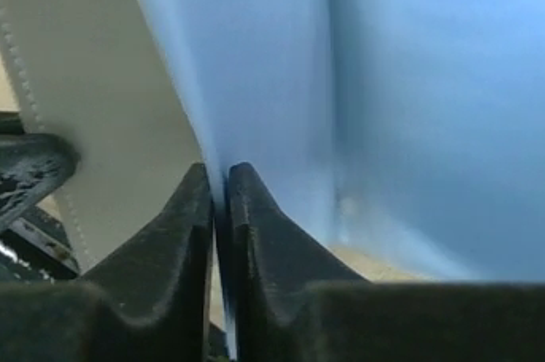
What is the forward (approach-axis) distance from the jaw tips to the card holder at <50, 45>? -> approx. 0.014 m
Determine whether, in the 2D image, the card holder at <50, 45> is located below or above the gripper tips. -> above
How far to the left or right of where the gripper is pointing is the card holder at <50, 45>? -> 0.037 m to the left
